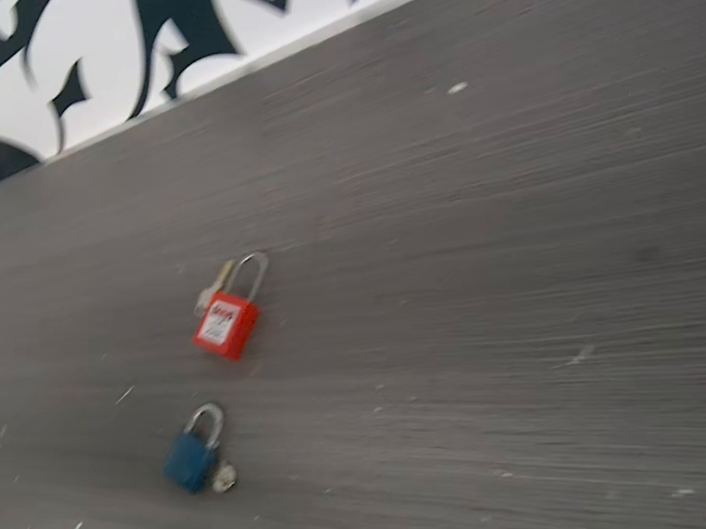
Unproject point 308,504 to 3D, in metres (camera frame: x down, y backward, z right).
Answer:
(0.149, -0.339, -0.028)

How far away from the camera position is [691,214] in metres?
0.353

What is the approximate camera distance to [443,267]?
38.8 cm

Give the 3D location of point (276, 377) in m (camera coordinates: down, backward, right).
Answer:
(0.080, -0.392, -0.058)

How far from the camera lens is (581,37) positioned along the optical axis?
43.6 cm

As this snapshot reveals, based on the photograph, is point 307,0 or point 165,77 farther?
point 165,77

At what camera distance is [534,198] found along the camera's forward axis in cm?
39.0

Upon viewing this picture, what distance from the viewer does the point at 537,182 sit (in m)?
0.395

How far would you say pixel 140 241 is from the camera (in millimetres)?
531

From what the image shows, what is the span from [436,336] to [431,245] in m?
0.064

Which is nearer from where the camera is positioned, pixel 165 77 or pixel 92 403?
pixel 92 403

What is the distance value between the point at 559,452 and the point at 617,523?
0.123 ft

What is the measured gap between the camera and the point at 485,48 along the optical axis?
0.465 m

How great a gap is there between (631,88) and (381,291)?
181 millimetres

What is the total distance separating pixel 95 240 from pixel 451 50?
39.3 centimetres

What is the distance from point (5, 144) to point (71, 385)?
1.502 ft

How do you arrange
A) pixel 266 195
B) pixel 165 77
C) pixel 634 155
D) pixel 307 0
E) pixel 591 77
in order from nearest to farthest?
1. pixel 634 155
2. pixel 591 77
3. pixel 266 195
4. pixel 307 0
5. pixel 165 77

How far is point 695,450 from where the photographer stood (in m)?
0.298

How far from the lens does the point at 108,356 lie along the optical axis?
0.470 m

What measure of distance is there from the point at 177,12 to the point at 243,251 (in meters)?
0.280

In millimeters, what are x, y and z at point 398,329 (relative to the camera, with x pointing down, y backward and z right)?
(42, -377, 26)

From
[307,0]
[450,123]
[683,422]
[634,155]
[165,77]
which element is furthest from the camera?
[165,77]

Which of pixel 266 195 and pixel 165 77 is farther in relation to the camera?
pixel 165 77
